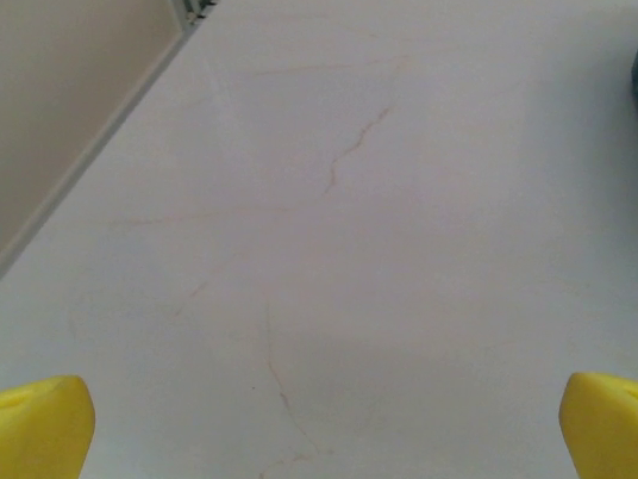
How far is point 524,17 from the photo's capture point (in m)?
0.384

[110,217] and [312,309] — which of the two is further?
[110,217]

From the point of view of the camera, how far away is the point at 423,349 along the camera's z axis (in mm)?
219

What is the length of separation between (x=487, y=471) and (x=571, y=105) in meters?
0.242

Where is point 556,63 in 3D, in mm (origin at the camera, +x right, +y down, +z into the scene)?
(175, -130, 339)

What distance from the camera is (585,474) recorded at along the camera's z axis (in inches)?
3.49

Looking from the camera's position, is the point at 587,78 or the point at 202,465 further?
the point at 587,78

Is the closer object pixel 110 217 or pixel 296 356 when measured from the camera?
pixel 296 356

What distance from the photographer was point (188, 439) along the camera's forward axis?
20.8cm

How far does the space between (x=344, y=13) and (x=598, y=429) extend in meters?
0.422

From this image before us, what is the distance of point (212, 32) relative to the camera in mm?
439

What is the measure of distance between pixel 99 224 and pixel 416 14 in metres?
0.317

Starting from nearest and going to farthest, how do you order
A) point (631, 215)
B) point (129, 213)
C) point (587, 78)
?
point (631, 215), point (129, 213), point (587, 78)

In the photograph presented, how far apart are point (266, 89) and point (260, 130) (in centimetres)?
5.0

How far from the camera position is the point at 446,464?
0.189m

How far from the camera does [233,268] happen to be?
26.3cm

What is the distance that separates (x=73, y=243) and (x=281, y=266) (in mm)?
137

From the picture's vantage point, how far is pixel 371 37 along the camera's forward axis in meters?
0.396

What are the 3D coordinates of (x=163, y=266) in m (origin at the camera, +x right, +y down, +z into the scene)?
(-0.090, 0.015, 0.270)

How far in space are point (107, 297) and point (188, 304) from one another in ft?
0.162

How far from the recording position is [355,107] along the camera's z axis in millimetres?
338

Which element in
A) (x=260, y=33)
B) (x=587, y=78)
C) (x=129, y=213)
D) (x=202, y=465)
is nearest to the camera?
(x=202, y=465)

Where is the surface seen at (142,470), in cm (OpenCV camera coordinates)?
(-7.6, 9.9, 20.2)
